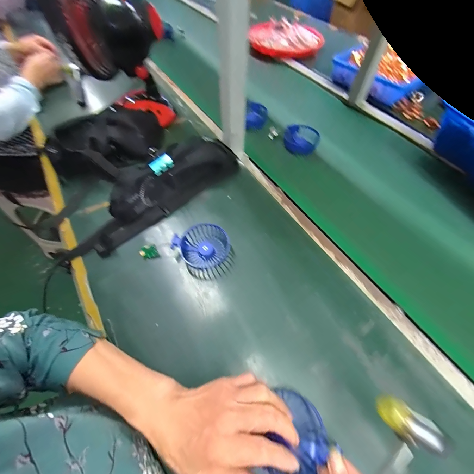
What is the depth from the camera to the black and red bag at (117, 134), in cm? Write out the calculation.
Edge pixels: (53, 166), (175, 111)
Actual size parallel to the image plane ~ 33.4 cm
Size in the image = sqrt((175 - 53)**2 + (166 - 111)**2) = 134 px
Focal length ~ 230 px
Distance from the camera = focal length * actual size / size in the image = 230 * 33.4 / 134 = 57.3 cm
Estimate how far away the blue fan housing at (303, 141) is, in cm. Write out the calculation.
Edge pixels: (283, 139), (320, 139)
Actual size parallel to the image plane ~ 9.5 cm
Size in the image = 320 - 283 = 37 px
Distance from the camera = focal length * actual size / size in the image = 230 * 9.5 / 37 = 59.1 cm
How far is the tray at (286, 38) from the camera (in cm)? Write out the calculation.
Edge pixels: (248, 38), (324, 38)
Actual size parallel to the image plane ~ 28.7 cm
Size in the image = 324 - 248 = 76 px
Distance from the camera = focal length * actual size / size in the image = 230 * 28.7 / 76 = 86.9 cm
